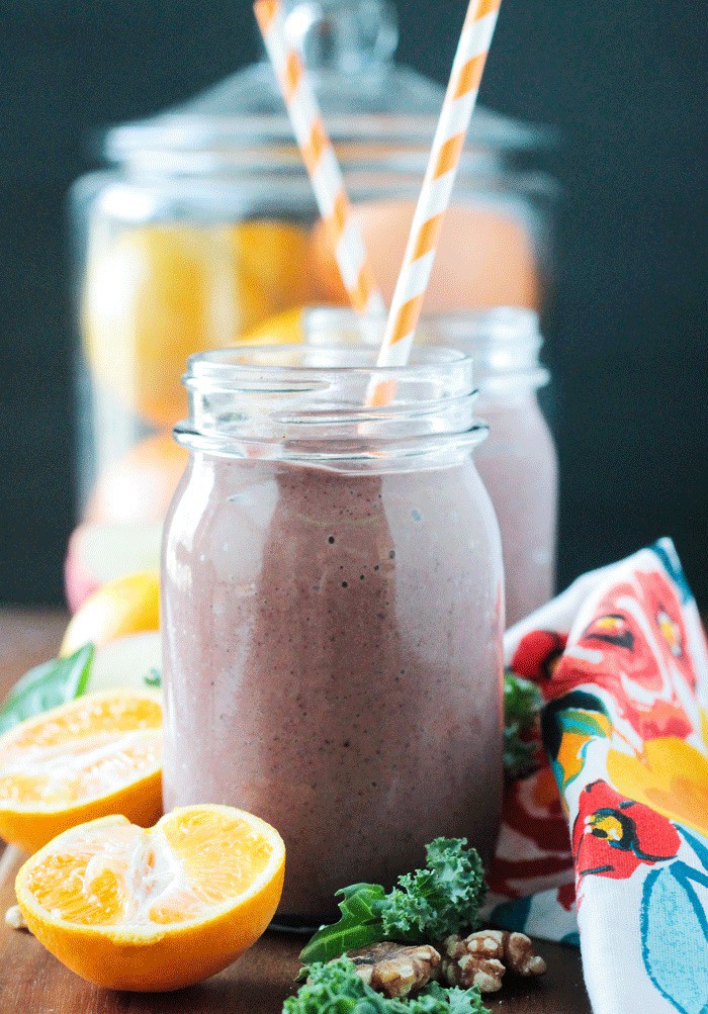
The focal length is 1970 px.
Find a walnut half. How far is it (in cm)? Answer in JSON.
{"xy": [489, 959], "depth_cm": 45.1}
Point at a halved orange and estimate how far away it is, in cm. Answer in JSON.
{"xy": [155, 897], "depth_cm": 44.1}
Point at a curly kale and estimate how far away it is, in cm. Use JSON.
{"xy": [408, 905], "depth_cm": 44.8}
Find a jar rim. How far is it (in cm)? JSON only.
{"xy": [330, 404], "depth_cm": 48.0}
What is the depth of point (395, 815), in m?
0.472
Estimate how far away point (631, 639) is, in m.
0.543
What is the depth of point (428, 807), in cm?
47.7
